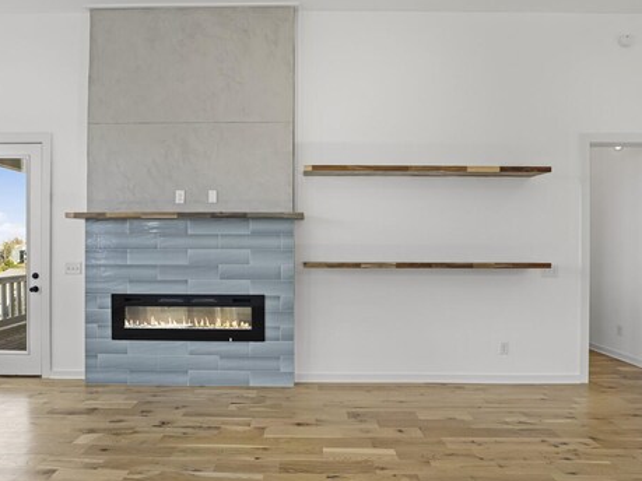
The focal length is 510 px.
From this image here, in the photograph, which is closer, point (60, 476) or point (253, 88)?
point (60, 476)

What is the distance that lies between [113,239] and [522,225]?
12.2 feet

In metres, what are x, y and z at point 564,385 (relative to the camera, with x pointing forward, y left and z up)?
(4.66, -2.20, -1.31)

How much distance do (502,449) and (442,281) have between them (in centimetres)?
180

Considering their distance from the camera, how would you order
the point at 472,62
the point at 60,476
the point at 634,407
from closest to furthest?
the point at 60,476, the point at 634,407, the point at 472,62

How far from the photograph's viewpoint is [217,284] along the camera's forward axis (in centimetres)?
452

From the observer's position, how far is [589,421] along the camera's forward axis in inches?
146

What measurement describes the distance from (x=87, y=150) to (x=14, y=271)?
53.5 inches

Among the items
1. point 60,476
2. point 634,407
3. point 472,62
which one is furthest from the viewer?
point 472,62

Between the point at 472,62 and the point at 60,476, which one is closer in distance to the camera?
the point at 60,476

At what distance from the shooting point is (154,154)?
4.60 metres

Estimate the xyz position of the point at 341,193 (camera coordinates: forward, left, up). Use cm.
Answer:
(469, -19, 43)

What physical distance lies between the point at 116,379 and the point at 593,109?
5007mm

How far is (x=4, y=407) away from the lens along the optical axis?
3.82 meters

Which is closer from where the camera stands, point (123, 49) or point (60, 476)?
point (60, 476)

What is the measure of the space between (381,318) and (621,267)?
3014mm

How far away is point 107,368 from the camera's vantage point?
4.50 meters

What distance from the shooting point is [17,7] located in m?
4.61

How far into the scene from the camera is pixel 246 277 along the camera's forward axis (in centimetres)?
452

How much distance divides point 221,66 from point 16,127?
2021 millimetres

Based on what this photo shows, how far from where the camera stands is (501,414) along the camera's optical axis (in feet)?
12.6

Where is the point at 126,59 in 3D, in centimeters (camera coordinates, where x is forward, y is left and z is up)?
(463, 178, 166)

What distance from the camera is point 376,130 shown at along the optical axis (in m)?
4.72
